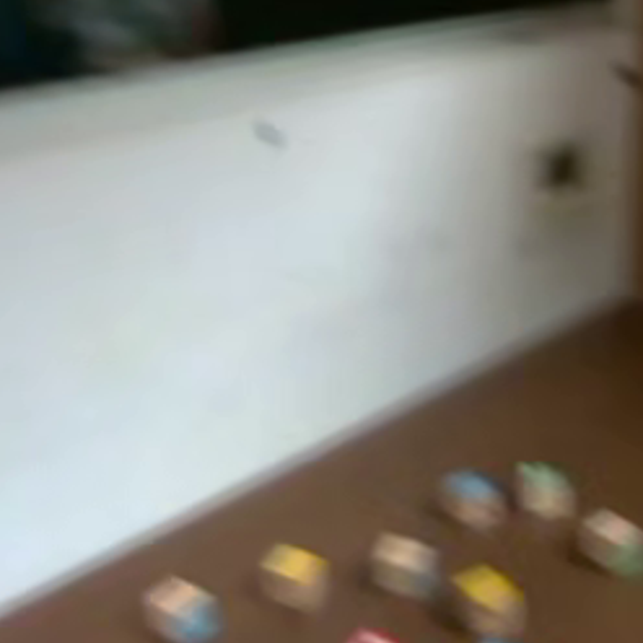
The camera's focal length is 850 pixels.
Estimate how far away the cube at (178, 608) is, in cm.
68.2
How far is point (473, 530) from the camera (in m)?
0.75
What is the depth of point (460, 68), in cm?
83.4
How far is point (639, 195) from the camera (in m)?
1.16
